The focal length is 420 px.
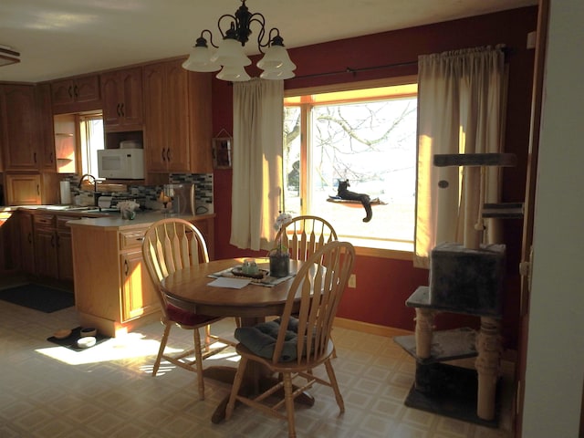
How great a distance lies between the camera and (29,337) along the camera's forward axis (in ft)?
10.8

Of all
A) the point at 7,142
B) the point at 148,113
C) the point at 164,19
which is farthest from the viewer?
the point at 7,142

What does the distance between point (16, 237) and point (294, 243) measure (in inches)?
143

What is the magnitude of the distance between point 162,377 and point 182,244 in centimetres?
86

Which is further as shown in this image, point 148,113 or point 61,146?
point 61,146

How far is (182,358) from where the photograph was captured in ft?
9.09

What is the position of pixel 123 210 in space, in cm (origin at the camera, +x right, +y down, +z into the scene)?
(-143, -7, 361)

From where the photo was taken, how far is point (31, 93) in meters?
4.94

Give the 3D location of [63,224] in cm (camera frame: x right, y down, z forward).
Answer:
(-233, 5, 432)

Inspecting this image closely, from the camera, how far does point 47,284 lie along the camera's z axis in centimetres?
472

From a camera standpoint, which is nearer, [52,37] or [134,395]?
[134,395]

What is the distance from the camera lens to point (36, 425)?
2.17 m

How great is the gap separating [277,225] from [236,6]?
1400mm

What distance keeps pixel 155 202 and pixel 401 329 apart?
112 inches

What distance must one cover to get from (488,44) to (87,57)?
10.9 ft

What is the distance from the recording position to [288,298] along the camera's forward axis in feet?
6.02

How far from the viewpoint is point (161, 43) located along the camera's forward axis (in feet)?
11.2

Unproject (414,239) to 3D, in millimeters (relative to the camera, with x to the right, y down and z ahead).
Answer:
(884, 148, 3055)

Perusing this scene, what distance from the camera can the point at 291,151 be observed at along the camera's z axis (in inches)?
151

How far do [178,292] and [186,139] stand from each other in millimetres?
2103

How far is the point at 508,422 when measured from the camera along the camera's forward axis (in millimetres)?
2178

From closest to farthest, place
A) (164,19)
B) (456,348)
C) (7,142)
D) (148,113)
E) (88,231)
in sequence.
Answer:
1. (456,348)
2. (164,19)
3. (88,231)
4. (148,113)
5. (7,142)

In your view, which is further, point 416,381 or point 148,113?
point 148,113
